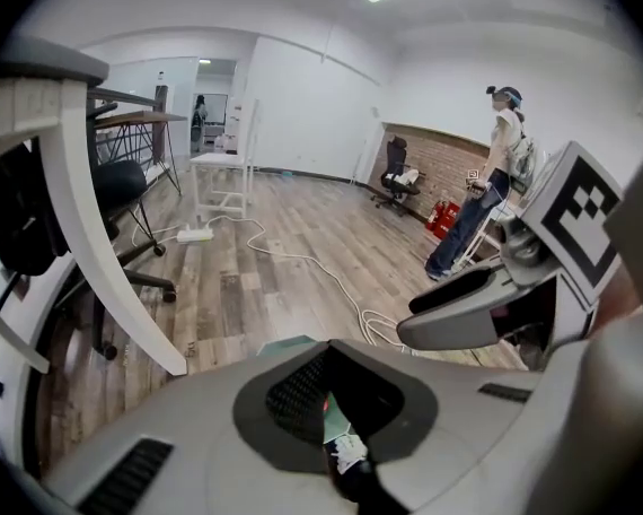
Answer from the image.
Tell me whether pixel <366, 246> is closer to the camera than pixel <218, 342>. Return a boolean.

false

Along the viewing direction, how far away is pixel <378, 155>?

around 3.07 metres

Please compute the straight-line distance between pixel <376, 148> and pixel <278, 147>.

around 1.95 metres

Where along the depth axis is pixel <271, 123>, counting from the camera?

around 2.17 metres

